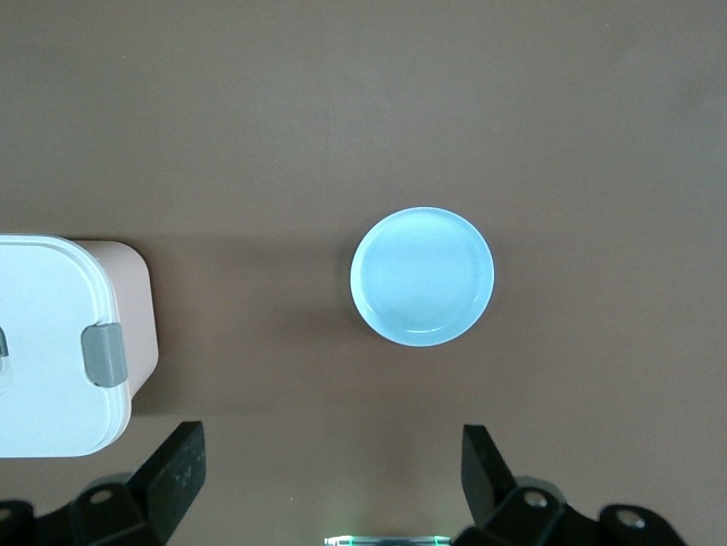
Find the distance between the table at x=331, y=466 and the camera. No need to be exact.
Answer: 64 cm
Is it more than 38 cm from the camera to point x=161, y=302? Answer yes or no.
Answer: Yes
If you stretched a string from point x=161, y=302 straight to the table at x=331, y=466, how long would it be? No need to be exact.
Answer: 34 cm
